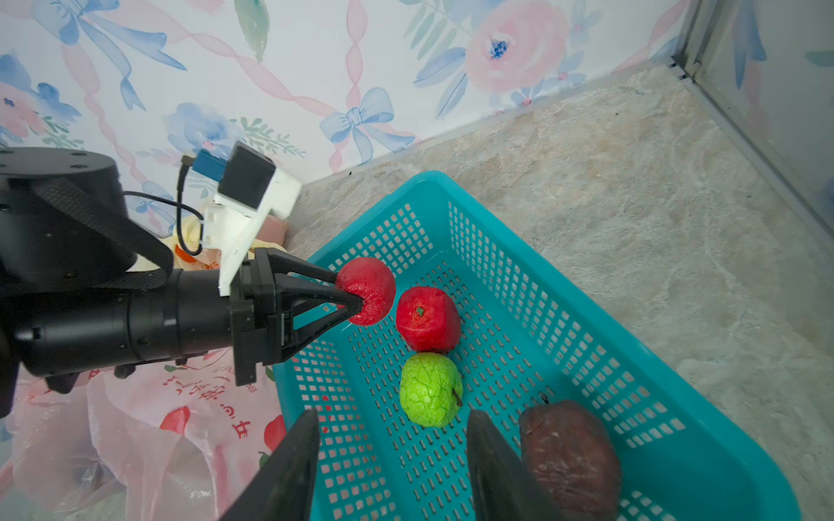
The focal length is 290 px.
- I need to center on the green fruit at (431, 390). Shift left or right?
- Right, judging by the image.
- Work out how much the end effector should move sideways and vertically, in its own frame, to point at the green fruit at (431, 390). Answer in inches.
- Go 1.1 inches to the right and 5.5 inches down.
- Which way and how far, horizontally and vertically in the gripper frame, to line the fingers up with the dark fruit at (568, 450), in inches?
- Aligning the claw with the dark fruit at (568, 450) in the gripper's own frame takes 4.9 inches to the right and 5.1 inches down.
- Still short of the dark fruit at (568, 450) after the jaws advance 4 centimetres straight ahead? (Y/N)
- Y
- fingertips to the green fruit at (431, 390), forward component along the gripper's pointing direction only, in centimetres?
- The green fruit at (431, 390) is 13.5 centimetres ahead.
